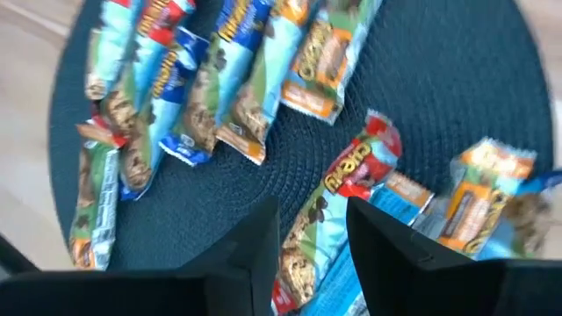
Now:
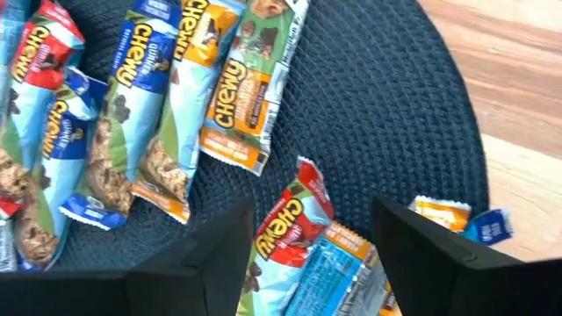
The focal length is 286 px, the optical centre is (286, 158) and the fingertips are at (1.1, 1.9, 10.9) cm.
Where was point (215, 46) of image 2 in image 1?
[306, 9]
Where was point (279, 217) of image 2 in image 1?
[349, 157]
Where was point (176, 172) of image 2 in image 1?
[260, 116]
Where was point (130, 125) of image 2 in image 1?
[225, 75]
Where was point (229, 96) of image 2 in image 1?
[314, 51]
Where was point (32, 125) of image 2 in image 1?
[146, 73]
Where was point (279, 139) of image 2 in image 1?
[351, 96]
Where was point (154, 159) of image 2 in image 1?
[243, 102]
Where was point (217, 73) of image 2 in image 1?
[303, 33]
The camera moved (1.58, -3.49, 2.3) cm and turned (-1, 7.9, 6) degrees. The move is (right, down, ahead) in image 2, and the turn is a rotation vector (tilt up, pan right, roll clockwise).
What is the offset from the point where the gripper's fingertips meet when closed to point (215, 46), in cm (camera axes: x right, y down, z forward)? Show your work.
In image 1: (306, 9)
Lens distortion: small
Without the rotation = (306, 9) rotated by (1, -7.9, -6) degrees = (250, 3)
Disparity in y = 3 - 46 = -43 px
Pixels from centre = 3 - 158 = -155 px
Depth = (focal length * move down - pixels from centre * move ahead) / disparity = (286 * (-3.49) - (-155) * 2.3) / (-43) = (-998.14 - (-356.5)) / (-43) = -641.64 / (-43) = 14.9 cm
Right of the camera = (x - centre x) * depth / focal length = (215 - 286) * 14.9 / 286 = -3.7 cm
Down from the camera = (y - centre y) * depth / focal length = (46 - 158) * 14.9 / 286 = -5.8 cm
From the fingertips = (right, down, depth) - fingertips = (-3.7, -5.8, 14.9) - (1.1, 1.9, 10.9) = (-4.8, -7.7, 4.0) cm
Is that point where the fingertips would close? no
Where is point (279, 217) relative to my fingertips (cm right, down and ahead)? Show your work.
In image 1: (349, 157)
Lens distortion: small
Without the rotation = (349, 157) rotated by (1, -7.9, -6) degrees = (308, 148)
Disparity in y = 148 - 217 = -69 px
Pixels from centre = 148 - 158 = -10 px
Depth = (focal length * move down - pixels from centre * move ahead) / disparity = (286 * (-3.49) - (-10) * 2.3) / (-69) = (-998.14 - (-23)) / (-69) = -975.14 / (-69) = 14.1 cm
Right of the camera = (x - centre x) * depth / focal length = (279 - 286) * 14.1 / 286 = -0.3 cm
Down from the camera = (y - centre y) * depth / focal length = (217 - 158) * 14.1 / 286 = 2.9 cm
From the fingertips = (right, down, depth) - fingertips = (-0.3, 2.9, 14.1) - (1.1, 1.9, 10.9) = (-1.4, 1.0, 3.2) cm
Is that point where the fingertips would close? no
